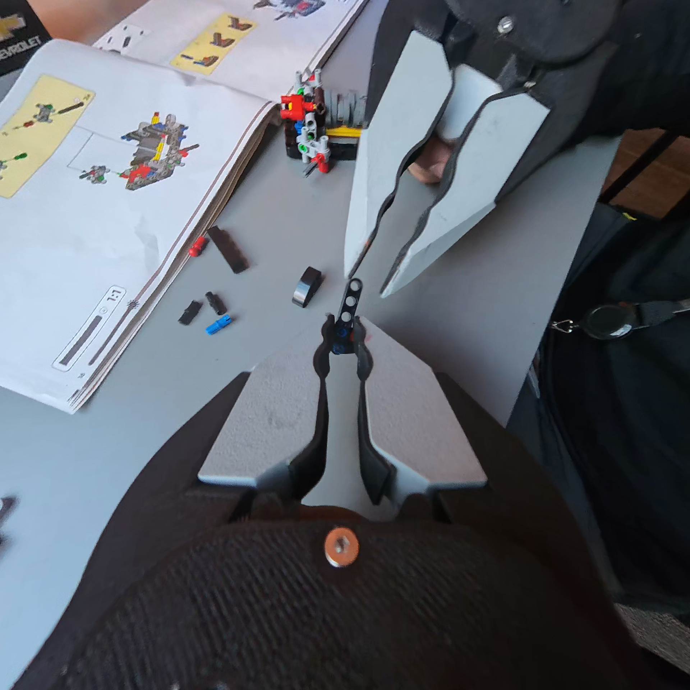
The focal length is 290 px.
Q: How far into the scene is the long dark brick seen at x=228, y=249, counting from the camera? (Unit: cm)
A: 18.8
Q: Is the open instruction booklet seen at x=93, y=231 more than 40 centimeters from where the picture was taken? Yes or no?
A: No.
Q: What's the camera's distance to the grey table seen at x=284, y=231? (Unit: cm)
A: 20.5
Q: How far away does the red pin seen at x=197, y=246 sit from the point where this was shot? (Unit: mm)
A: 191
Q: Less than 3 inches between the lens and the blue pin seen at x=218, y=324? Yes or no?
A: No.
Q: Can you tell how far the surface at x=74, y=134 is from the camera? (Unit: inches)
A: 8.5
